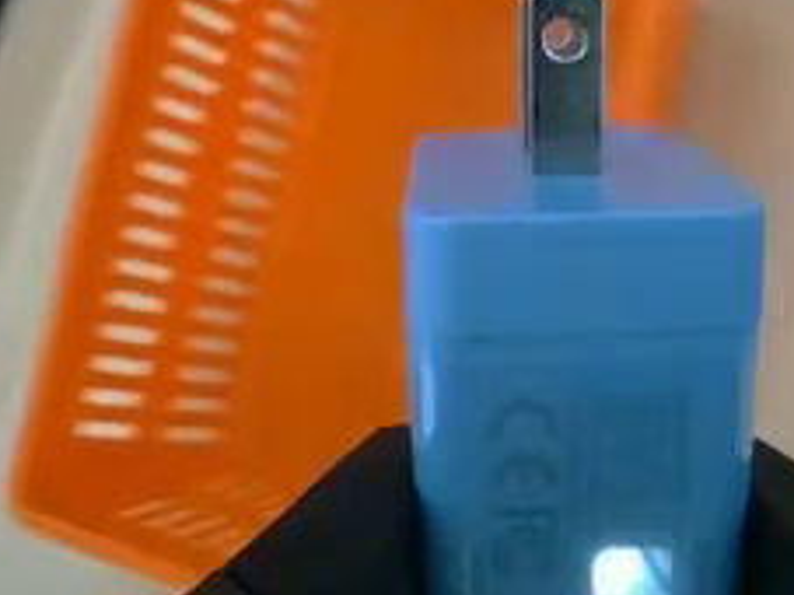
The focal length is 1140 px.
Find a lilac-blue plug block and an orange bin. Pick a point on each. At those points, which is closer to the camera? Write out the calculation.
Lilac-blue plug block: at (578, 467), depth ≈ 8.6 cm
Orange bin: at (344, 169), depth ≈ 27.0 cm
Comparison: 8.6 < 27.0
Closer to the camera: lilac-blue plug block
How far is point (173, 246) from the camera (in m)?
0.248
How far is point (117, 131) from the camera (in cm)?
23.2
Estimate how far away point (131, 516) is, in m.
0.231
